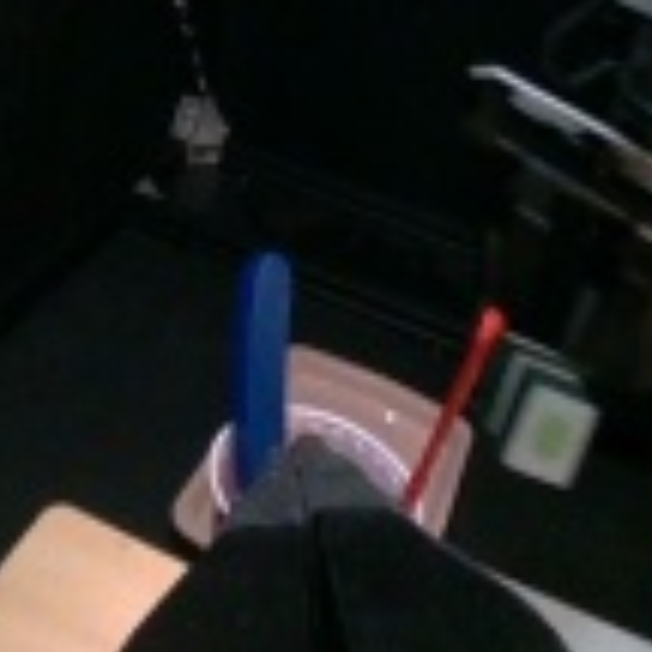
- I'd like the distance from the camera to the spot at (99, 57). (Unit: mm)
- 695 mm
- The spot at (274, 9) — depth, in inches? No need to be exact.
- 35 in
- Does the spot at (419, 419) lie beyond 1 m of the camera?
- no
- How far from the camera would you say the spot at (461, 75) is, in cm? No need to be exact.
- 85 cm
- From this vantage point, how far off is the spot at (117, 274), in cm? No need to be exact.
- 69 cm
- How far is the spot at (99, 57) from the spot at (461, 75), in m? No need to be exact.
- 0.33 m
